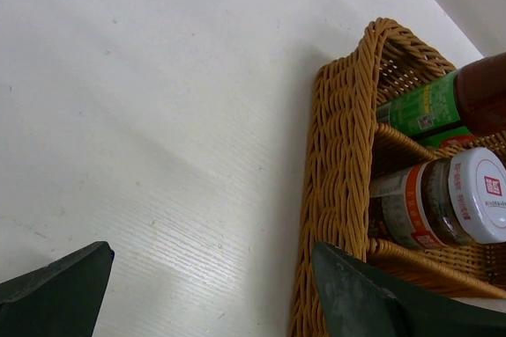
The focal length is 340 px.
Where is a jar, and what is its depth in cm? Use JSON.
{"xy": [443, 202], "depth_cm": 21.2}
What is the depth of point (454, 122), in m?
0.24
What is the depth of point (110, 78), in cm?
21.5
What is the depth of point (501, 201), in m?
0.22
